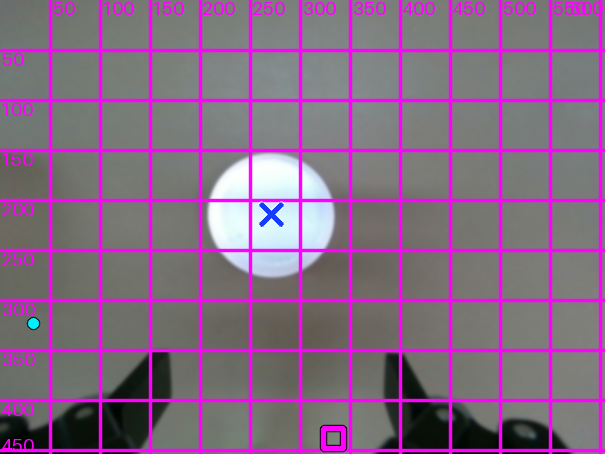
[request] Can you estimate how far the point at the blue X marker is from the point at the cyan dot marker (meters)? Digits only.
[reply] 0.435
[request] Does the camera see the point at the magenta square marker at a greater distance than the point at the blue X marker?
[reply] Yes.
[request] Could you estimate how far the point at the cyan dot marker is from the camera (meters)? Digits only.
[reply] 0.593
